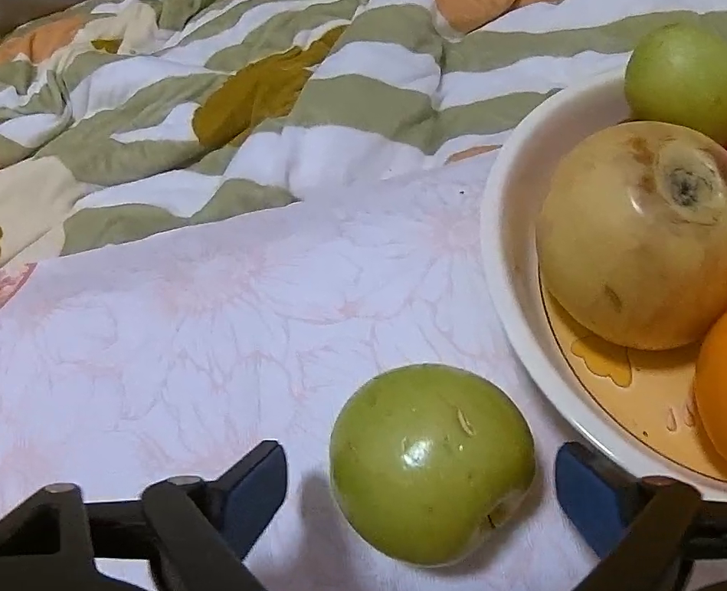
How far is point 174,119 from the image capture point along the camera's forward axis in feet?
2.037

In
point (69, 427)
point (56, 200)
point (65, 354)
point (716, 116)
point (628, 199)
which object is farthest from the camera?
point (56, 200)

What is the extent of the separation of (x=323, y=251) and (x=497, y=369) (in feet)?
0.287

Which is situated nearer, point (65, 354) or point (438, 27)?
point (65, 354)

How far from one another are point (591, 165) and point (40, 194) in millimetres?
635

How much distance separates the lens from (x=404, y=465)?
13.1 centimetres

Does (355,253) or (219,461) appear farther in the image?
(355,253)

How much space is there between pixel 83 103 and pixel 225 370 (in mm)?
690

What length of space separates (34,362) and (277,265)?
0.127 meters

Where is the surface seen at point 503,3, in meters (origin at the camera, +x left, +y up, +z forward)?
(-0.172, 0.377, 0.653)

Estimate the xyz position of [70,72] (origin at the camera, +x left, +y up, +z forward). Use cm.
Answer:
(44.2, 33.2, 73.0)

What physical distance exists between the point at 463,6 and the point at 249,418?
2.021 ft

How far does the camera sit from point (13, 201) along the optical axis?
23.28 inches

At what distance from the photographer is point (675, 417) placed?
0.157 meters

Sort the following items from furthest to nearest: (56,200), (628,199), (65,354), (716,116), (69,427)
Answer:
(56,200) → (65,354) → (69,427) → (716,116) → (628,199)

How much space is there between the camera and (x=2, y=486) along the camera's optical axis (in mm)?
201

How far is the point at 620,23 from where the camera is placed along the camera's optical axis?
1.957ft

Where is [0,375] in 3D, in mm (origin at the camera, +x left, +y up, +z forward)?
(177, -36, 235)

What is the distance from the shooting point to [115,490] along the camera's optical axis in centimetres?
19.0

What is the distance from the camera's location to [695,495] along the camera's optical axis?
81 mm

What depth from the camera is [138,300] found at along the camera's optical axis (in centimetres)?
24.0

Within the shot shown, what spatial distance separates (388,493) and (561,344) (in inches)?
3.16

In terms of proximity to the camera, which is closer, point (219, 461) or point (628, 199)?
point (628, 199)
